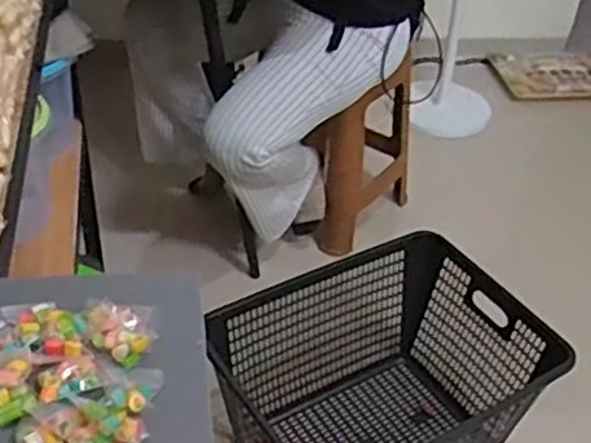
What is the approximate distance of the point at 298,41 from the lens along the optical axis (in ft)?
5.585

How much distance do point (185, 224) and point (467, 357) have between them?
3.259ft

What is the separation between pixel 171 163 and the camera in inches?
87.85

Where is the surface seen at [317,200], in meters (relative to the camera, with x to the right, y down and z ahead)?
(0.058, -0.054, 2.041)

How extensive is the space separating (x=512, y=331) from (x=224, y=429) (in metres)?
0.609

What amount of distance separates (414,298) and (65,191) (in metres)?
0.779

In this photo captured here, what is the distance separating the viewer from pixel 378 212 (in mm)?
2409

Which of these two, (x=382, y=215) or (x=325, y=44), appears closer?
(x=325, y=44)

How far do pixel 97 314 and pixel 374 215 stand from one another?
6.176 feet

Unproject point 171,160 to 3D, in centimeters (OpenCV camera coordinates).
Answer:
(-34.9, -17.1, 222.9)

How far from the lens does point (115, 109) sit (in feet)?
7.165

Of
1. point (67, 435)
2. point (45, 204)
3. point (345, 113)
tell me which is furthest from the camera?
point (345, 113)

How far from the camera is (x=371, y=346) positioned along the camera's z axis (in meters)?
1.742

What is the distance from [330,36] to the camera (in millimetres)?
1683

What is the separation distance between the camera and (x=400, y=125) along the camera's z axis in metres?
2.187

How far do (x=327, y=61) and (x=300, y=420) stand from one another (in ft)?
2.605

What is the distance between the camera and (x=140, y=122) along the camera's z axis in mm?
2191

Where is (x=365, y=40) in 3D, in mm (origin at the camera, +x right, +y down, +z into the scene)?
(154, -397, 1732)

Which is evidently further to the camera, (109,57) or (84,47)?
(109,57)

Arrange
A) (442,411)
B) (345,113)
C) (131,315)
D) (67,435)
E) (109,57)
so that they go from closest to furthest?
(67,435) < (131,315) < (442,411) < (345,113) < (109,57)

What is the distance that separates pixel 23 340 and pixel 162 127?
1685mm

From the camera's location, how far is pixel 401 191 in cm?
235.7

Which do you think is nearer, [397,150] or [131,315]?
[131,315]
